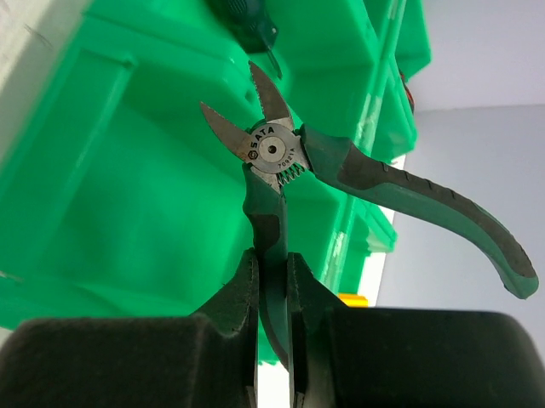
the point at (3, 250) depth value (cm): 11.3
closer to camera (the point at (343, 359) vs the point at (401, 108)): point at (343, 359)
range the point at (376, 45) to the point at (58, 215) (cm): 25.1
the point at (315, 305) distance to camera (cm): 8.5
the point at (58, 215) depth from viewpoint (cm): 11.9
